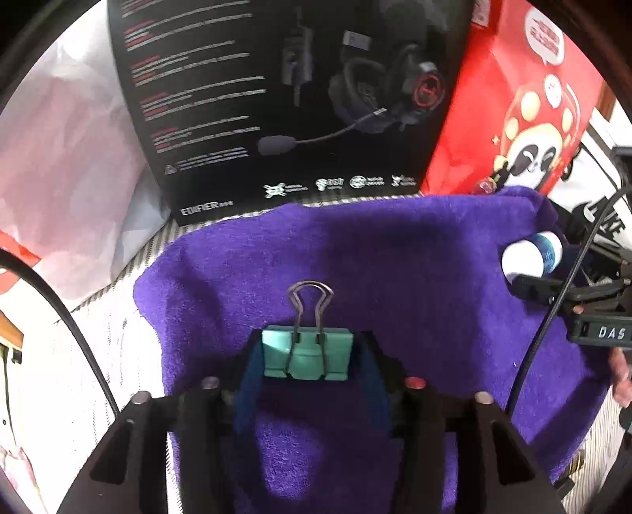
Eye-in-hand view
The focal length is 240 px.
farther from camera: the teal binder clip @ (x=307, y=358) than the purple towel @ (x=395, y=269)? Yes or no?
No.
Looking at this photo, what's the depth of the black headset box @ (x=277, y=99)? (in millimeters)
108mm.
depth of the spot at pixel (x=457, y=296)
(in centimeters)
13.8cm.
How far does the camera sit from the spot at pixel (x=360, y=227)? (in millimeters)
135mm.
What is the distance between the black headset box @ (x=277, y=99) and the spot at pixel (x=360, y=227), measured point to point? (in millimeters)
88mm.
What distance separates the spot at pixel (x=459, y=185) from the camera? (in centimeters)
16.5cm.
